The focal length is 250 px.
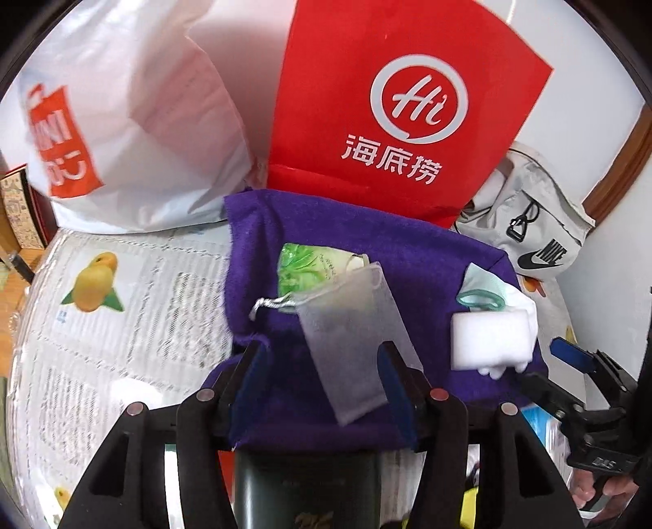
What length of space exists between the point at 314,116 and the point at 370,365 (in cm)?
20.3

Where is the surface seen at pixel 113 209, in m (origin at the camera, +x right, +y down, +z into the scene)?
(-0.171, -0.060, 0.145)

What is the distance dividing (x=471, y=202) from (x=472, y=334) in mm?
183

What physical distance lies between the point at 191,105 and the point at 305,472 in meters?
0.230

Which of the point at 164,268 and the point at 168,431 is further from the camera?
the point at 164,268

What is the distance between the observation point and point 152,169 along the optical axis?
132 mm

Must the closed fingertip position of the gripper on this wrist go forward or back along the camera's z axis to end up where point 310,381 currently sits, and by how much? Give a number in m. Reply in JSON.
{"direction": "forward", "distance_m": 0.045}

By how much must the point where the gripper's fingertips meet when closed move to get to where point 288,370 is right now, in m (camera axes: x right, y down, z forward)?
(-0.025, 0.030, 0.045)

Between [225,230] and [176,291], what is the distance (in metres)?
0.078

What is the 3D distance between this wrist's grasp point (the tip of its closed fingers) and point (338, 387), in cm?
5.1

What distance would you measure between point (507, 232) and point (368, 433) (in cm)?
30.5

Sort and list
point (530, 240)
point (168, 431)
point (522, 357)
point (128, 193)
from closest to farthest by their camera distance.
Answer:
point (168, 431) < point (128, 193) < point (522, 357) < point (530, 240)

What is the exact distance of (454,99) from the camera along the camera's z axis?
14.4cm

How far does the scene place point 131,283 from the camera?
0.577 ft

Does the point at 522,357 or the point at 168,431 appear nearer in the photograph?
the point at 168,431

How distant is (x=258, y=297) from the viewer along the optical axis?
179mm

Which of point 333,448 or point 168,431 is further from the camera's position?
point 333,448

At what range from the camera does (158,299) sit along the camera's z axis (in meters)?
0.178

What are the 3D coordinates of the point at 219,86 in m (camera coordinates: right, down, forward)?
(-0.080, -0.154, 0.138)

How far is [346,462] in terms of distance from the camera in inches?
4.04

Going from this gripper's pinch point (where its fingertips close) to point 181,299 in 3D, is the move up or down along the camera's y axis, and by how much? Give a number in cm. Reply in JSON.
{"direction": "up", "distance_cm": 2.1}

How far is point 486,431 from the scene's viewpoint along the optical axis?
0.193 ft

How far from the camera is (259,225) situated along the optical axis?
20.0cm

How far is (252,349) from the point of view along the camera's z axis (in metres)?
0.104

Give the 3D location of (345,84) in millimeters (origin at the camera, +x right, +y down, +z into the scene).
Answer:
(18, -154, 148)

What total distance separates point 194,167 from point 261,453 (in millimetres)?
196

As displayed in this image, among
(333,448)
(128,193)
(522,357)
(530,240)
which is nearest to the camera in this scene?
(333,448)
